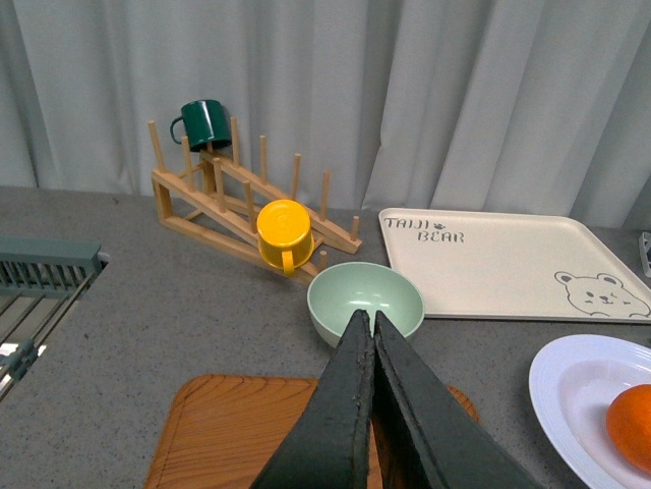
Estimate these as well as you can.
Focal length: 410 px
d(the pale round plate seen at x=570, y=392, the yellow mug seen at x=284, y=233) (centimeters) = 36.2
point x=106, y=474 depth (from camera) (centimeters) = 34.2
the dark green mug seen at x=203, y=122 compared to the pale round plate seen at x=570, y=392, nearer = pale round plate
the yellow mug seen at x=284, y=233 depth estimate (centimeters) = 49.4
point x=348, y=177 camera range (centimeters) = 71.6
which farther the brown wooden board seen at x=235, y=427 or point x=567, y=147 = point x=567, y=147
